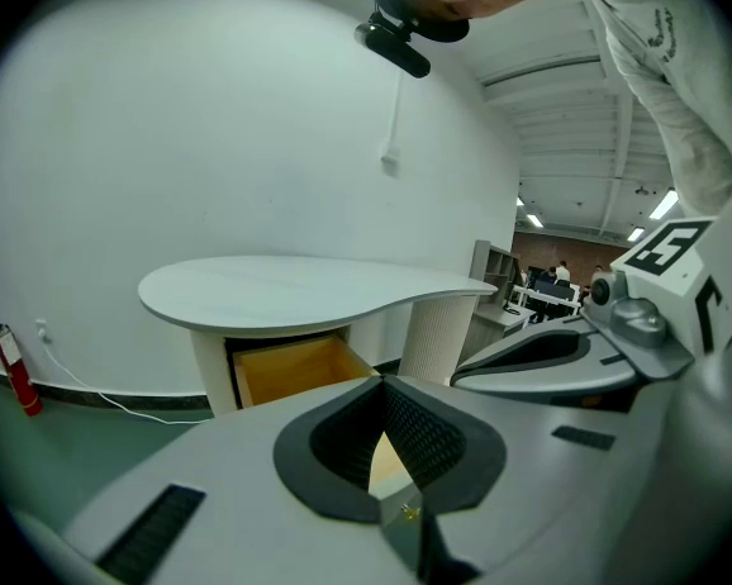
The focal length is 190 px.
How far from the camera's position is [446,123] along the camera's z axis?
958 millimetres

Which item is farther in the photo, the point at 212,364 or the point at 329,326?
the point at 212,364

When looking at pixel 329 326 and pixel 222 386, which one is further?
pixel 222 386

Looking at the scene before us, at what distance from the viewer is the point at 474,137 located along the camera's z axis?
3.684ft

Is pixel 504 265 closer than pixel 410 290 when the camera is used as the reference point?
No

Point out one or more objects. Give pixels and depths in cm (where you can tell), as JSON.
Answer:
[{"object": "ribbed white pedestal", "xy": [437, 328], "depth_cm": 78.7}, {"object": "desk", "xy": [300, 285], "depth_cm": 36.4}, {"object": "red fire extinguisher", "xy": [15, 370]}, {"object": "drawer", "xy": [294, 370], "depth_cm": 39.2}]

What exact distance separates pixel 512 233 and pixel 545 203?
2984 millimetres

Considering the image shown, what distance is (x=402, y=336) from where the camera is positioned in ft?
4.140

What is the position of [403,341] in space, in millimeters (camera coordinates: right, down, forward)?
(255, 339, 1283)

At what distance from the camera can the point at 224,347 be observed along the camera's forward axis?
0.283 metres

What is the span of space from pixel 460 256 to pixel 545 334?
1453 mm

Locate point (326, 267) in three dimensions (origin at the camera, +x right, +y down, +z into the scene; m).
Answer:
(-0.130, -0.080, 0.613)

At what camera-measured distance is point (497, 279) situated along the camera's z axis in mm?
1749

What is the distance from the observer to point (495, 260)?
60.47 inches

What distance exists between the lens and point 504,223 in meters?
1.685

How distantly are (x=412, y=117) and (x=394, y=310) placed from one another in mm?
1168

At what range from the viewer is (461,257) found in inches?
54.76

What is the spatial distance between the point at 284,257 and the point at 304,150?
1.504ft
